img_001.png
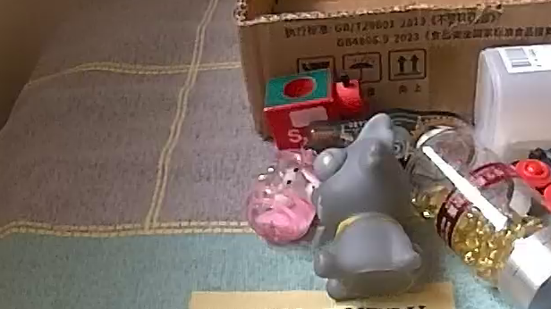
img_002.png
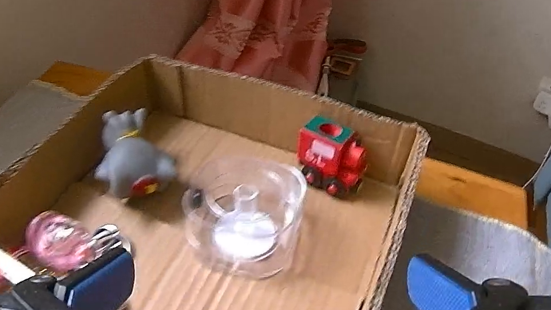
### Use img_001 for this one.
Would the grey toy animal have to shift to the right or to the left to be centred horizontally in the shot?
left

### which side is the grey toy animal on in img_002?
left

